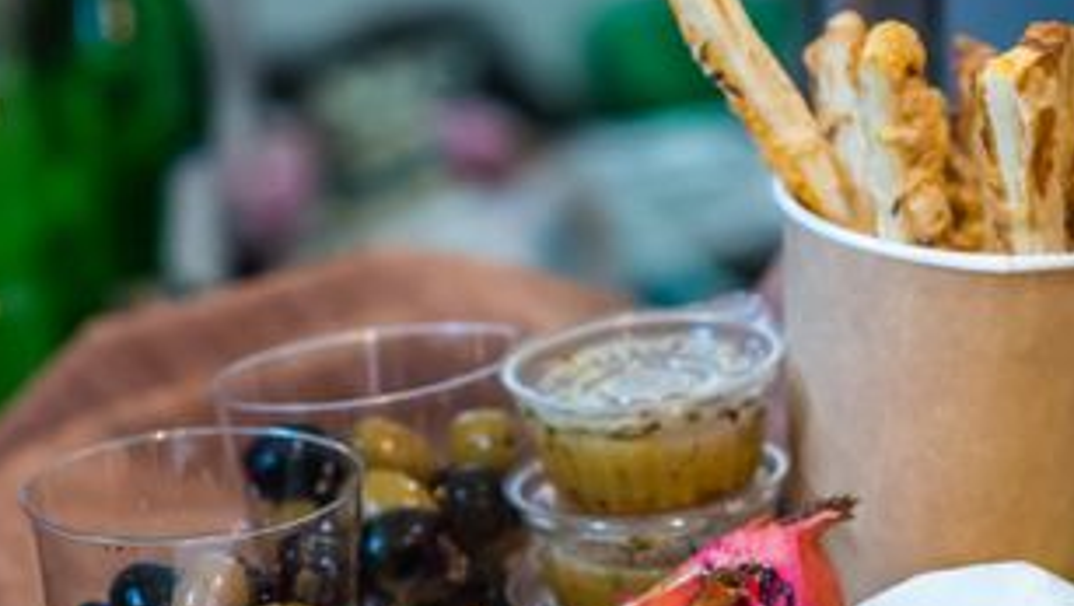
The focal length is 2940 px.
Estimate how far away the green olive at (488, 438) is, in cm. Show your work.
Edge pixels: (448, 437), (519, 437)
Actual span ≈ 2.3 cm
Apparent span = 519 - 448 = 71 px
Distance from the camera = focal length * actual span / apparent span = 2940 * 2.3 / 71 = 95.2 cm
